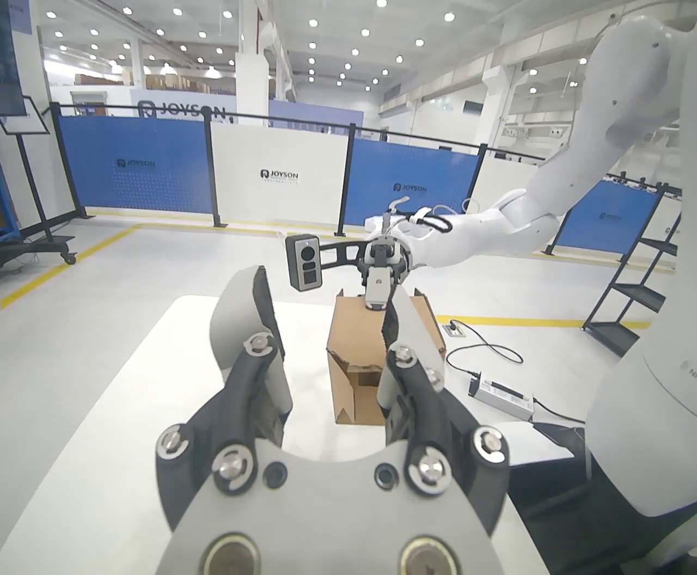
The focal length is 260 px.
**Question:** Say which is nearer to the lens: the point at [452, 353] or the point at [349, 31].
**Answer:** The point at [452, 353].

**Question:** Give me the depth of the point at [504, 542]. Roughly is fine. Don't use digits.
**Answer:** One foot.

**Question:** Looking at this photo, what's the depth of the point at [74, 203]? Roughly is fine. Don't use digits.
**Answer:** Nine feet.

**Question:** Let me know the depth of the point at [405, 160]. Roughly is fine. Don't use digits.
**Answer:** Nine feet.

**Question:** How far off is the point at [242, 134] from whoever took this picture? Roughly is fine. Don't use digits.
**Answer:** Eight feet.

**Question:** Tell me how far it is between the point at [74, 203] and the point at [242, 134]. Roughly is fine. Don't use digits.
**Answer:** Seven feet.

